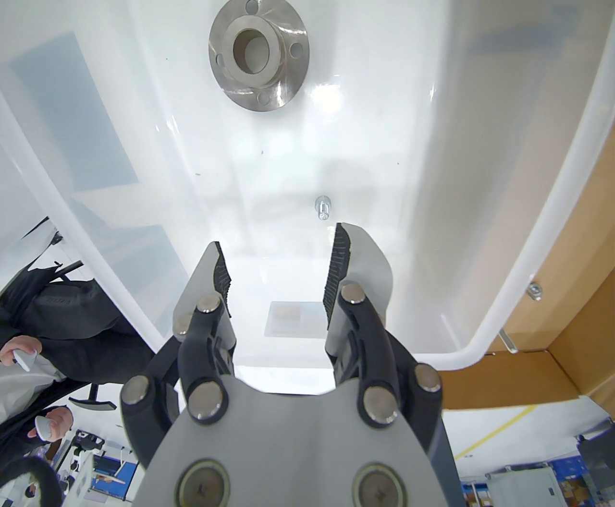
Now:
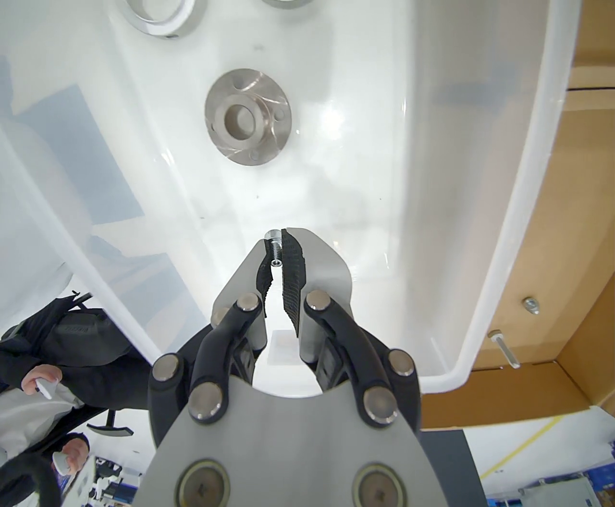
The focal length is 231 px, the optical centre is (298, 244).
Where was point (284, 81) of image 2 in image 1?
[304, 12]
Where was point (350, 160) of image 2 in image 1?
[370, 114]
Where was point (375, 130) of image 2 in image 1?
[402, 80]
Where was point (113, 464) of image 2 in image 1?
[96, 437]
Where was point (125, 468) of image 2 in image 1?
[107, 441]
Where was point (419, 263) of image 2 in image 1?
[433, 236]
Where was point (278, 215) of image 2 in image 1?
[283, 175]
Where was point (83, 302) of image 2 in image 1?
[66, 274]
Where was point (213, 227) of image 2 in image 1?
[210, 185]
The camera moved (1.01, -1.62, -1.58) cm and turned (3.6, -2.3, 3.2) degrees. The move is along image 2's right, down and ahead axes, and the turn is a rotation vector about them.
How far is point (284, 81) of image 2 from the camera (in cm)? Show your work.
Match in image 1: (304, 12)
Lens distortion: too large to triangulate
Depth by eye ≈ 13.8 cm
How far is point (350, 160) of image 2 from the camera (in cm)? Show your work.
Match in image 1: (370, 114)
Lens distortion: small
Corrected for the turn = (370, 114) rotated by (-3.6, 2.3, -3.2) degrees = (371, 127)
Parallax in y = 127 − 160 = -33 px
Pixels from centre = 127 − 244 = -117 px
Depth = (focal length × move down − pixels from centre × move ahead) / parallax = (231 × (-1.62) − (-117) × (-1.58)) / (-33) = (-374.22 − 184.86) / (-33) = -559.08 / (-33) = 16.9 cm
